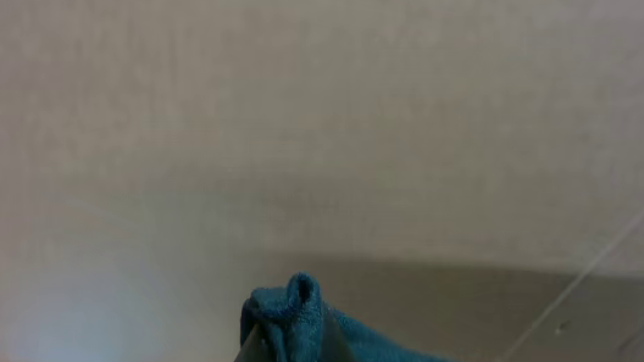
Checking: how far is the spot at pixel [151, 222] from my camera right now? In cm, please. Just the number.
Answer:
31.0
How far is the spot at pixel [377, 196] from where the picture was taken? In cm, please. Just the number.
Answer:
29.5
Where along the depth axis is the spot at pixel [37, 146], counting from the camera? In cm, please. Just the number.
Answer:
26.0
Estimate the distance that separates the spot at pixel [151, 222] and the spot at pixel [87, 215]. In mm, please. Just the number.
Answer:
51
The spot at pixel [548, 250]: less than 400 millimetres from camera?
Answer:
yes
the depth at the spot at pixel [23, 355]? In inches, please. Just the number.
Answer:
18.5
